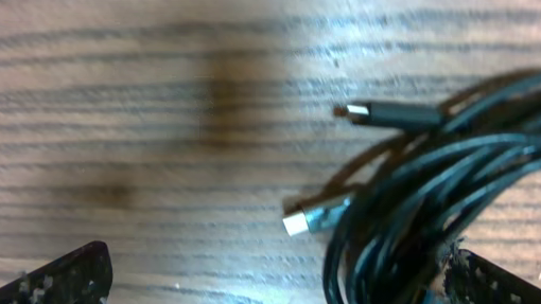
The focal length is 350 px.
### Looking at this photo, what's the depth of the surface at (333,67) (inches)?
~4.3 inches

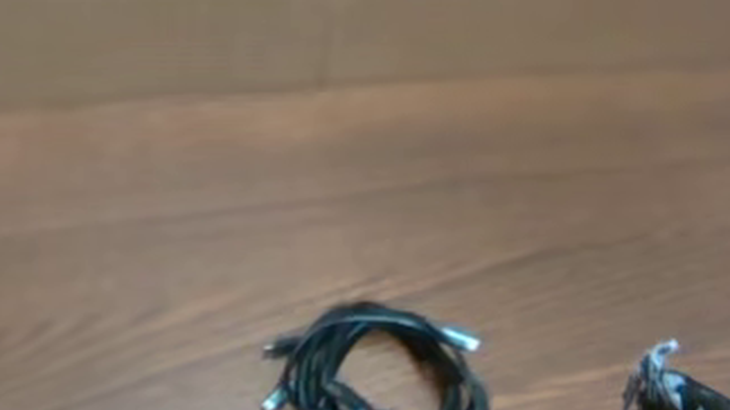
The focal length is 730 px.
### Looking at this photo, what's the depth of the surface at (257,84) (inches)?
~29.9 inches

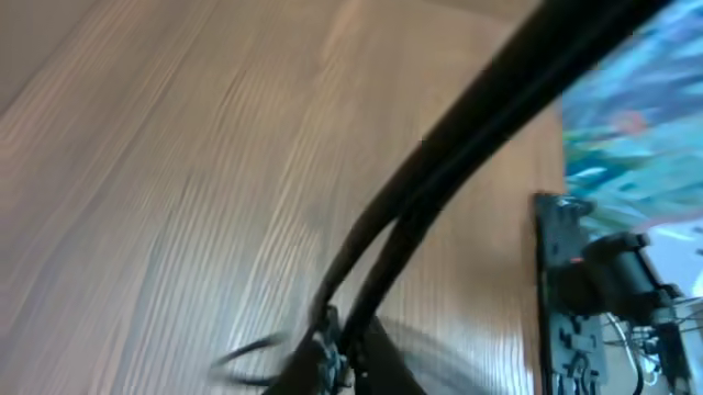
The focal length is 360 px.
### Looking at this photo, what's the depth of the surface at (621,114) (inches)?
~35.8 inches

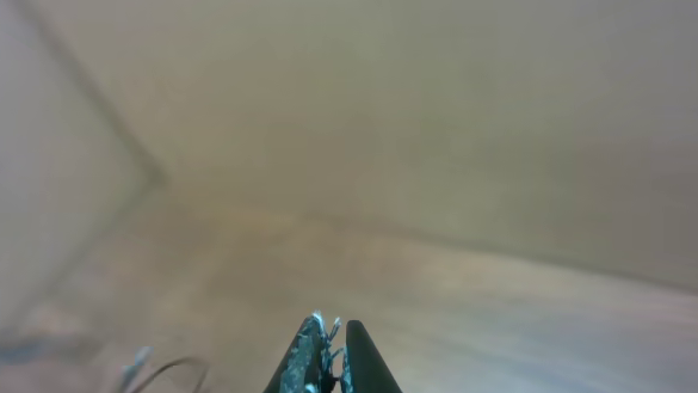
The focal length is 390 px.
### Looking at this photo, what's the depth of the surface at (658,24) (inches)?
~12.2 inches

